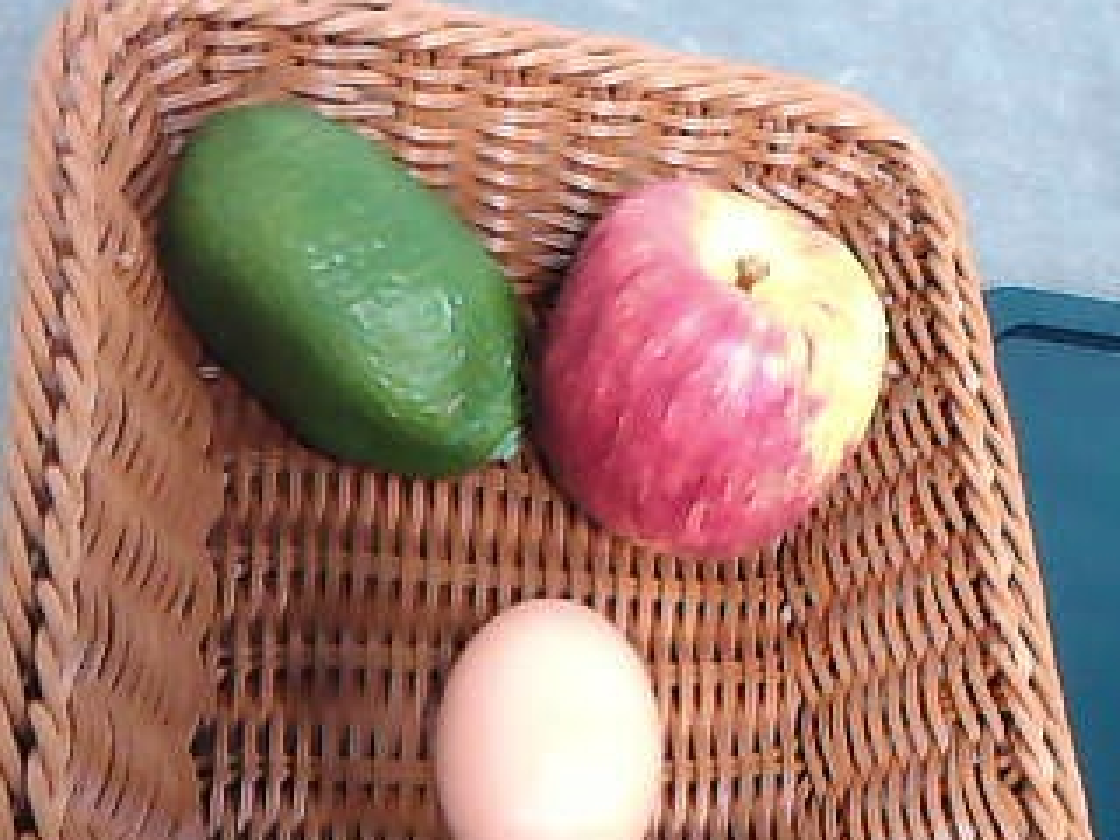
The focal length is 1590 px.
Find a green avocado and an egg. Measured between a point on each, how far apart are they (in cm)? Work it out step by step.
Green avocado: pixel (327, 274), depth ≈ 30.2 cm
Egg: pixel (551, 729), depth ≈ 29.2 cm
Offset in the image plane ≈ 9.6 cm
Depth offset = 30.2 - 29.2 = 1.0 cm
Total distance = sqrt(offset in the image plane^2 + depth offset^2) = sqrt(9.6^2 + 1.0^2) = 9.7 cm
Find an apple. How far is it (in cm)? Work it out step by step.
Position in the image: (708, 386)
Opposite edges: (652, 545), (766, 203)
Size in pixels = sqrt((766 - 652)^2 + (545 - 203)^2) = 360 px
Physical size ≈ 7.5 cm
Distance = focal length * physical size / size in pixels = 1590 * 7.5 / 360 = 33.1 cm
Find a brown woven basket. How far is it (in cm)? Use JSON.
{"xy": [232, 614], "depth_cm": 32.2}
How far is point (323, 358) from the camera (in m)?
0.307
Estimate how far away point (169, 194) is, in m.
0.312
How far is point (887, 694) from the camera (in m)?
0.343
